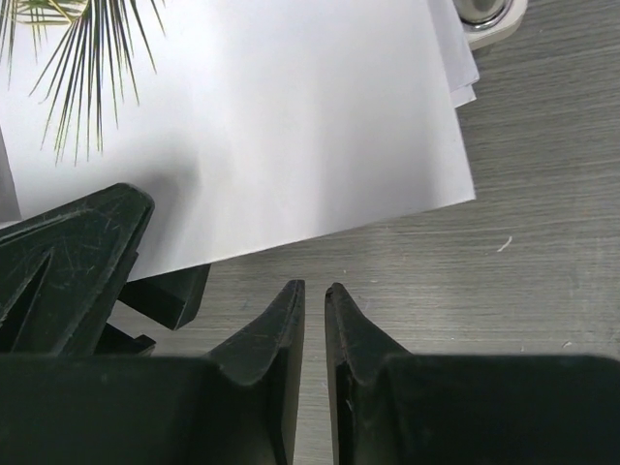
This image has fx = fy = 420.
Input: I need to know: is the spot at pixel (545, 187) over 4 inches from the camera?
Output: Yes.
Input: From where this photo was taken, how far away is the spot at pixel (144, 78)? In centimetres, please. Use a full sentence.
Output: The z-distance from the camera to the spot at pixel (144, 78) is 15.8 centimetres.
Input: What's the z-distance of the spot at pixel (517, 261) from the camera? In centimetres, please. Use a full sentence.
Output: The distance between the lens and the spot at pixel (517, 261) is 25.8 centimetres.
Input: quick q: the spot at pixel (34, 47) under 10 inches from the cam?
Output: Yes.
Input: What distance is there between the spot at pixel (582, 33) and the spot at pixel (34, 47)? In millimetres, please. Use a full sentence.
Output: The spot at pixel (582, 33) and the spot at pixel (34, 47) sit about 275 millimetres from each other.
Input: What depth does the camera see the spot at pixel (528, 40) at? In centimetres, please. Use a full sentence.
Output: The camera sees the spot at pixel (528, 40) at a depth of 24.2 centimetres.
